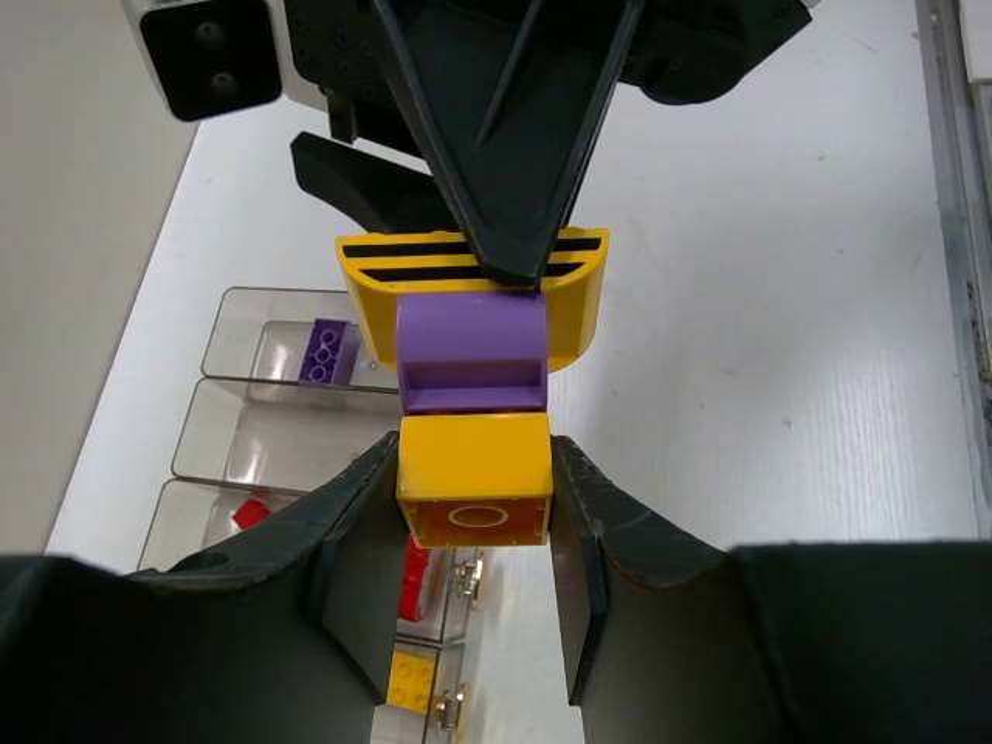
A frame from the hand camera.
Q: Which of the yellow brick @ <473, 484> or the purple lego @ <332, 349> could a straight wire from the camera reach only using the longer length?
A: the purple lego
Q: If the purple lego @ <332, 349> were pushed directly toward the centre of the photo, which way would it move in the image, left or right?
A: right
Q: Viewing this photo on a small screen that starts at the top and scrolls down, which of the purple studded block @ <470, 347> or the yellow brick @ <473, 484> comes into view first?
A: the purple studded block
